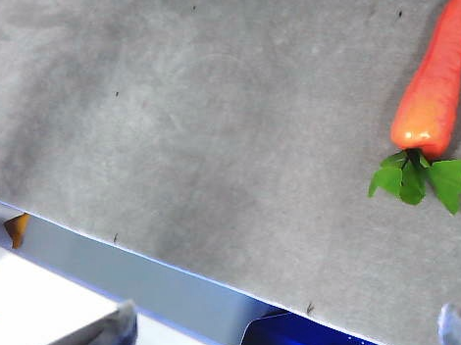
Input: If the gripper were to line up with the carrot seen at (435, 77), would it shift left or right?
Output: right
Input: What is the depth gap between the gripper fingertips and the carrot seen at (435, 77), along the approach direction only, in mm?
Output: 211
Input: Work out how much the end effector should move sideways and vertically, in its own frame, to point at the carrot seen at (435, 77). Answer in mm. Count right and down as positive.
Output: 100, -61
